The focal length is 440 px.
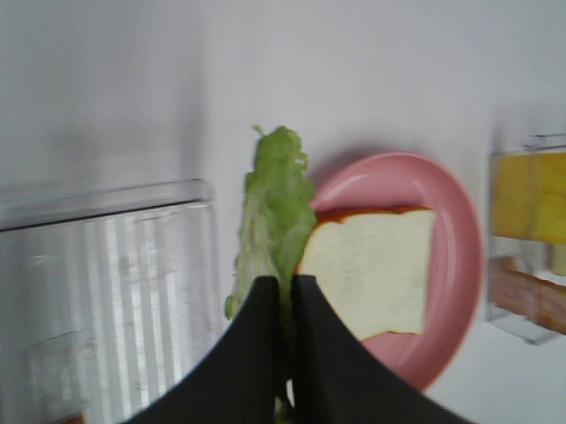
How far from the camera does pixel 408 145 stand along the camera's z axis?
0.39m

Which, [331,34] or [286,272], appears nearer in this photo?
[286,272]

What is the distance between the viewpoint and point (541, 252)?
49.1 cm

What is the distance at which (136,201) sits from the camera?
0.906 ft

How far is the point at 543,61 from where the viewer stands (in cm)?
47.1

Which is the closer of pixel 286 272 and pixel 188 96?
pixel 286 272

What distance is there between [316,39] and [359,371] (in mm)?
299

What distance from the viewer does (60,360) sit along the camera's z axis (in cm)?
25.9

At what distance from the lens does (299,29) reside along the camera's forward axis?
326 mm

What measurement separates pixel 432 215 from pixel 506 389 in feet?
0.83

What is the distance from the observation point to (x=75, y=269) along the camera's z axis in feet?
0.86

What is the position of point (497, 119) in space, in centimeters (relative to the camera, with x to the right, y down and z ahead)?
(21.7, -7.3, 44.2)

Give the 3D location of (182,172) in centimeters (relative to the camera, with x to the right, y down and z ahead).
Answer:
(-6.6, -1.3, 29.0)

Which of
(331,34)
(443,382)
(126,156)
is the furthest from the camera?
(443,382)

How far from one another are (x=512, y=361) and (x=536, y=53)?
1.093ft

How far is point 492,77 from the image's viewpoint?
1.419ft

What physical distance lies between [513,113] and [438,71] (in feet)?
0.38

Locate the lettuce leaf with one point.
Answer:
(275, 213)
